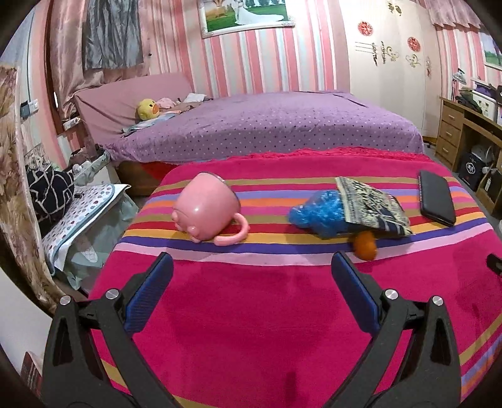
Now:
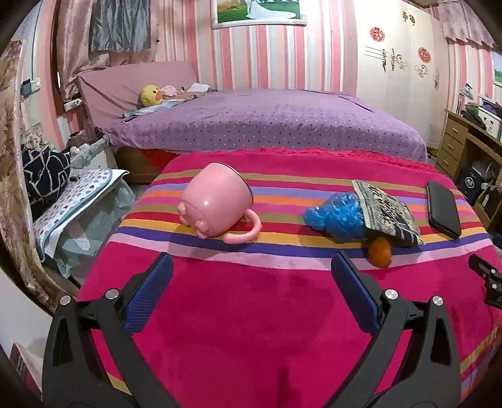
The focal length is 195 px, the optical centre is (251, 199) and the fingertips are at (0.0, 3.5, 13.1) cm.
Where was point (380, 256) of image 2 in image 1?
[364, 249]
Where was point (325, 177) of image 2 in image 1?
[311, 176]
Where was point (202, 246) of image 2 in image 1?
[196, 249]
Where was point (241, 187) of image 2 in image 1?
[227, 193]
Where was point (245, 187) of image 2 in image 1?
[231, 193]
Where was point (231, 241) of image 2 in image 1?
[221, 243]
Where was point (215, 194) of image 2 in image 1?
[203, 201]
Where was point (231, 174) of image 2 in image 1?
[217, 182]
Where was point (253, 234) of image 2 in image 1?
[242, 235]
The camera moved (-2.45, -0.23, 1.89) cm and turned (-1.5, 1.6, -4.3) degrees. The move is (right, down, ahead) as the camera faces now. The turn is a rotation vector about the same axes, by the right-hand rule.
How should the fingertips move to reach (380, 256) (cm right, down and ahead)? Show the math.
Match in image 1: (364, 249)
Lens distortion: too large to triangulate
Depth ≈ 17.4 cm
Right of the camera ≈ 14.4 cm
Down from the camera ≈ 6.3 cm
From the fingertips = (right, down, depth) − fingertips = (14.4, 6.3, 17.4) − (0.0, 3.5, 13.1) = (14.4, 2.8, 4.3) cm
If I closed now, would that point be between the fingertips? no
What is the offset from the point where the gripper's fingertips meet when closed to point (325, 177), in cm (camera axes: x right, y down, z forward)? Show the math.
Match in image 1: (311, 176)
Lens distortion: too large to triangulate
Depth ≈ 31.7 cm
Right of the camera ≈ 12.8 cm
Down from the camera ≈ -3.9 cm
From the fingertips = (right, down, depth) − fingertips = (12.8, -3.9, 31.7) − (0.0, 3.5, 13.1) = (12.8, -7.4, 18.6) cm
If I closed now, would that point be between the fingertips? no
